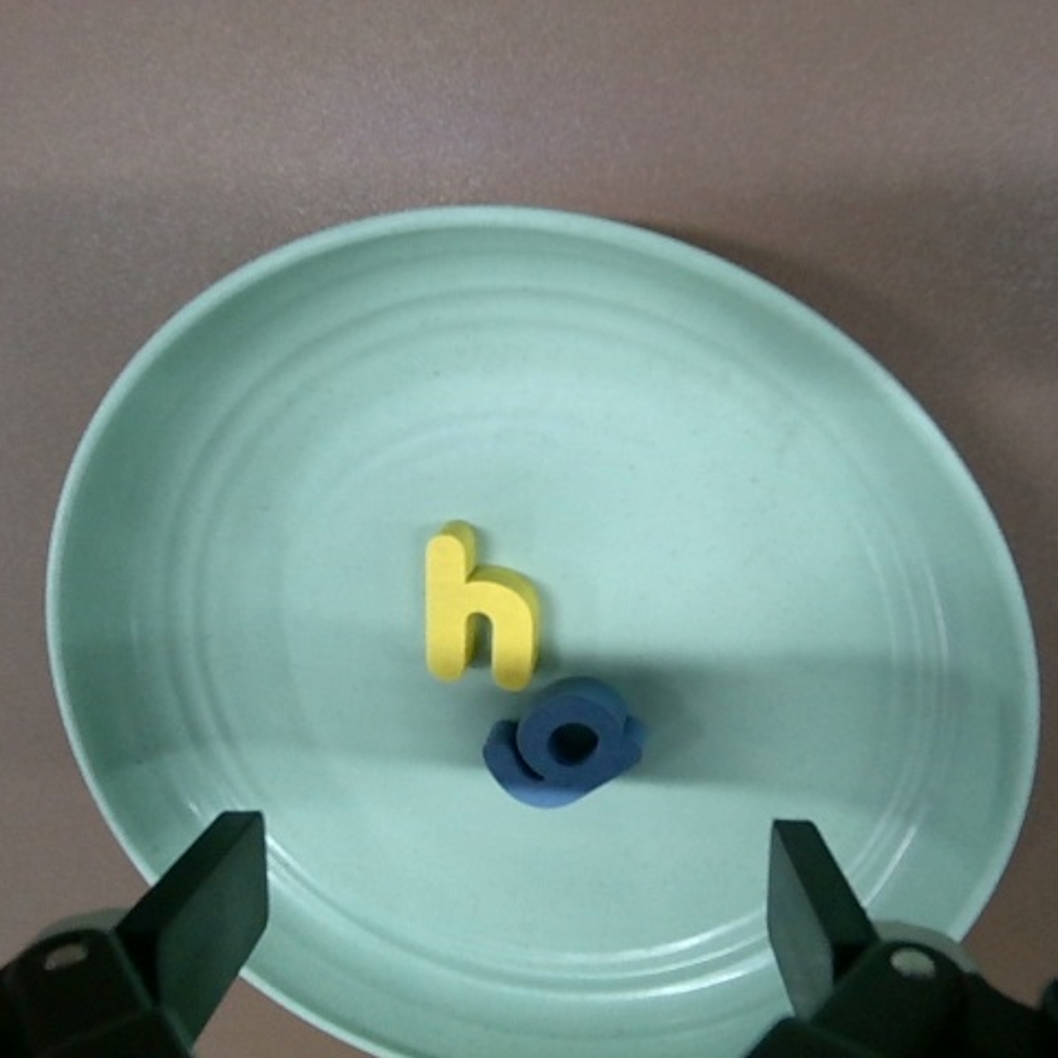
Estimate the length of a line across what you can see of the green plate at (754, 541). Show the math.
Actual size ≈ 19.2 cm
Edge pixels: (49, 632), (1030, 632)
Size in pixels = 1030 - 49 = 981 px
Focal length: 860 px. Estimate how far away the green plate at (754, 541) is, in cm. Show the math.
Depth = focal length · actual size / size in pixels = 860 · 19.2 / 981 = 16.8 cm
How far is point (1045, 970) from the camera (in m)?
0.199
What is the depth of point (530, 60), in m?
0.154
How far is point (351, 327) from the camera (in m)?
0.165
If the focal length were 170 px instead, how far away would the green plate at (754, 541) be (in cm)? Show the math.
Depth = focal length · actual size / size in pixels = 170 · 19.2 / 981 = 3.3 cm
